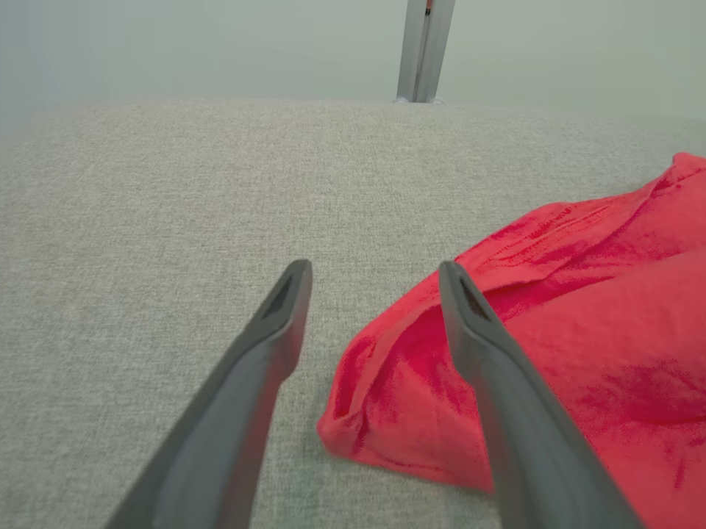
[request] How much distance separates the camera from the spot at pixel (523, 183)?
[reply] approx. 239 millimetres
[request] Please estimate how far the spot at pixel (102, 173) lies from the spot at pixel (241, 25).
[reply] approx. 454 millimetres
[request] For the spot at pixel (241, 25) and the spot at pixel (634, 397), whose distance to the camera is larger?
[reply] the spot at pixel (241, 25)
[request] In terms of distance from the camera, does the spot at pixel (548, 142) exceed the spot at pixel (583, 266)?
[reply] yes
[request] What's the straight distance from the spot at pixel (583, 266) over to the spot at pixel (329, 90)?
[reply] approx. 586 millimetres
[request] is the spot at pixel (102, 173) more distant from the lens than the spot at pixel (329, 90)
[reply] no
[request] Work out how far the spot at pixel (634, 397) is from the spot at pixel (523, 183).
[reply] approx. 154 millimetres
